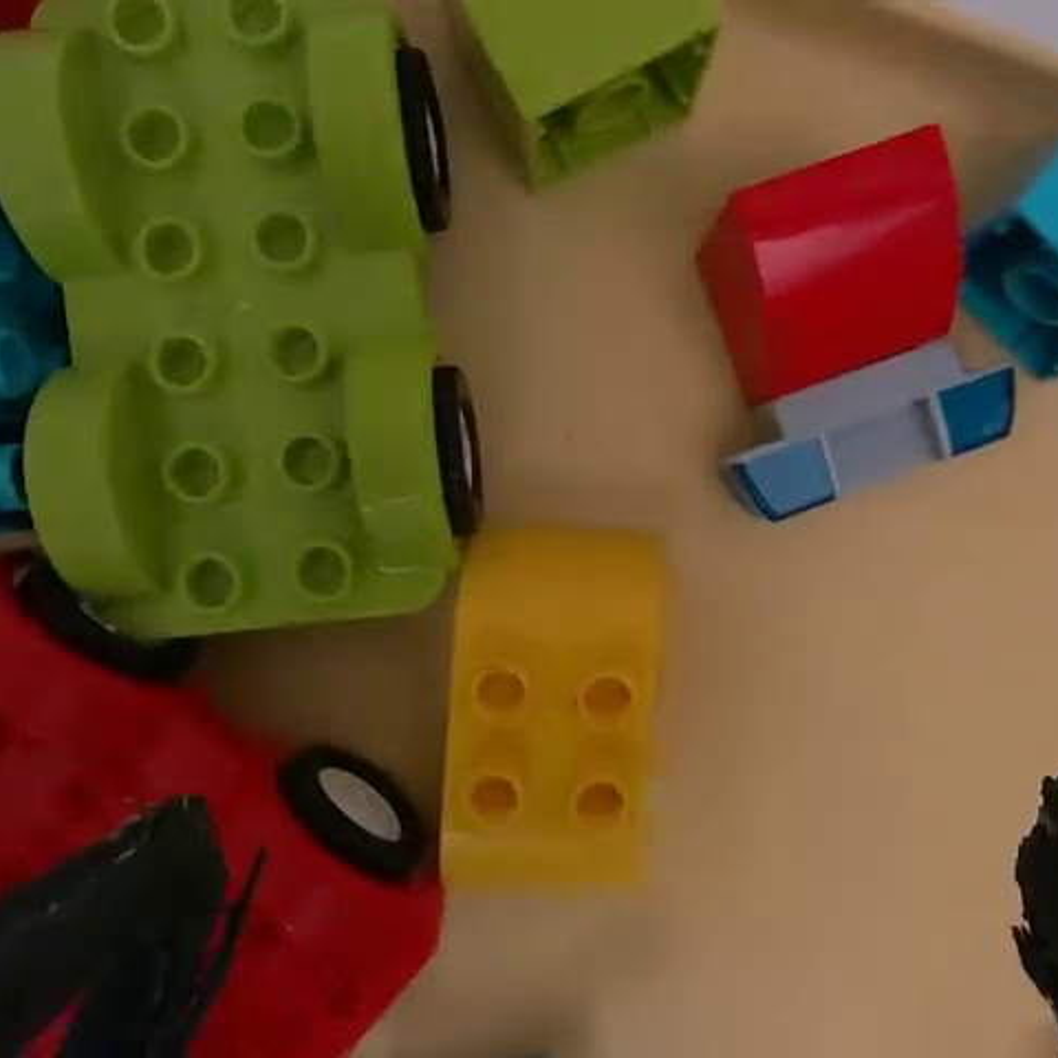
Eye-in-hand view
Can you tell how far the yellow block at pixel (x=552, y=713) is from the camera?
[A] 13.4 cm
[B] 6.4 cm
[A]
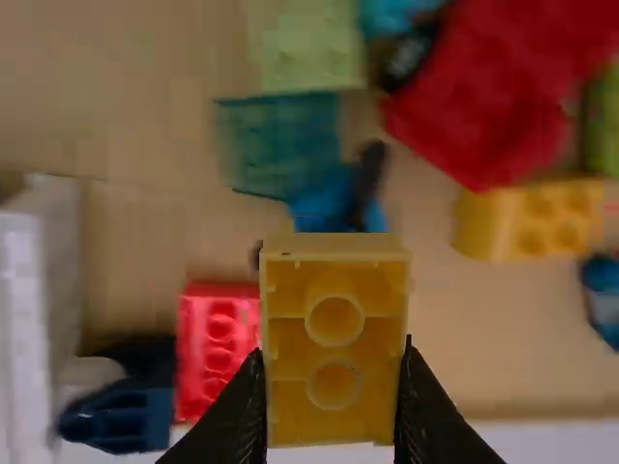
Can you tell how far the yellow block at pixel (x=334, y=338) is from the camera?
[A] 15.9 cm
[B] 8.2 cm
[B]
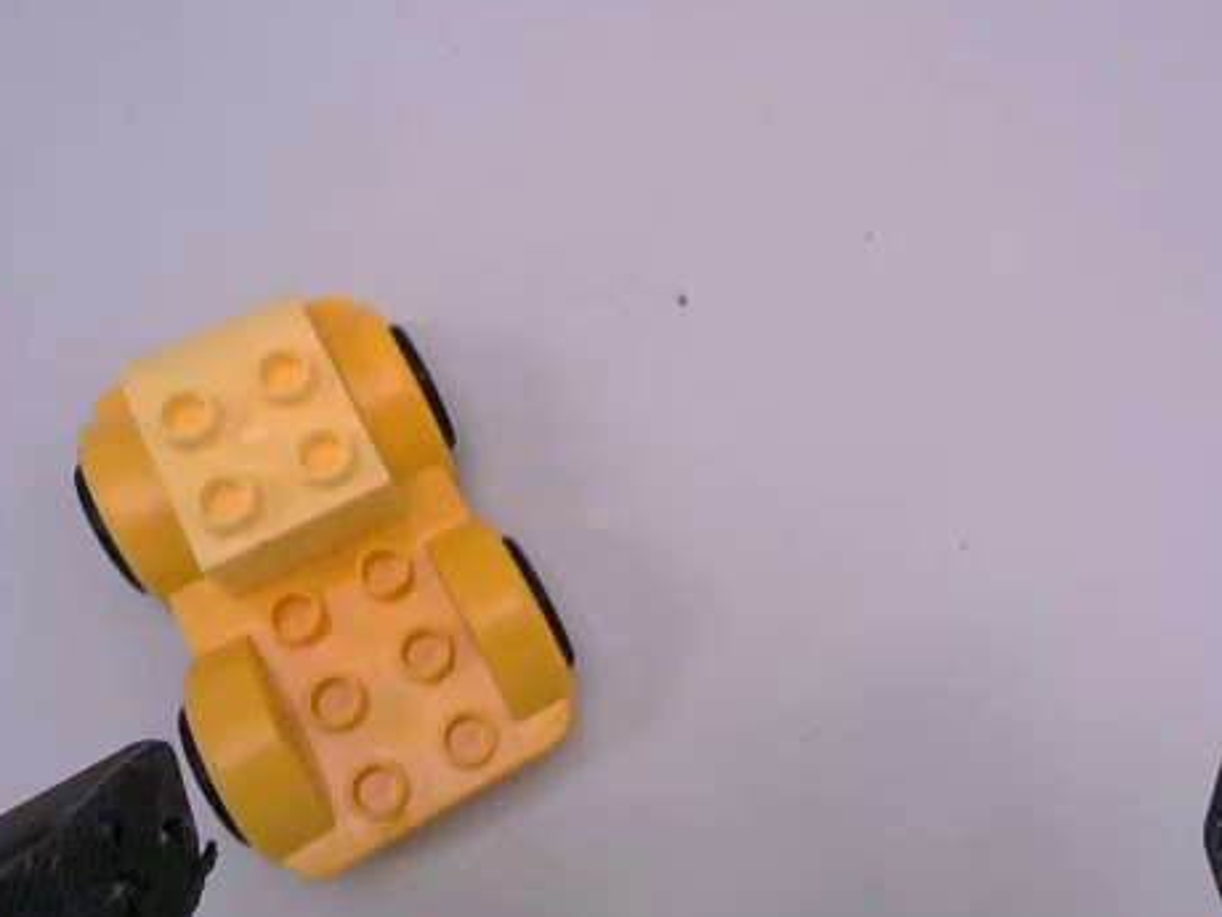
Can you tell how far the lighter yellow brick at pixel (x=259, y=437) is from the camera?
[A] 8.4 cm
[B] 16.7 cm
[B]
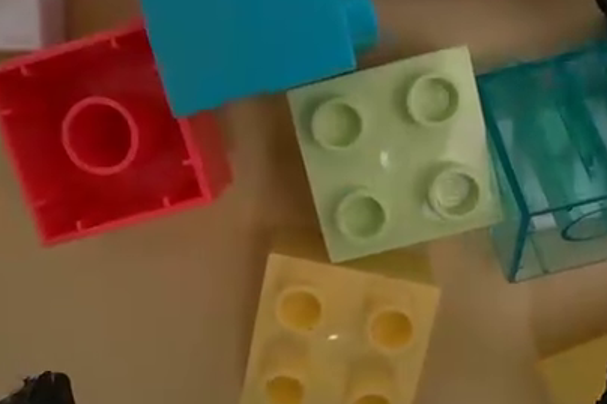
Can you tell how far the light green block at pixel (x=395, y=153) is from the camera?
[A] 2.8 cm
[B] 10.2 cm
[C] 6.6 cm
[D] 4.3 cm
[B]
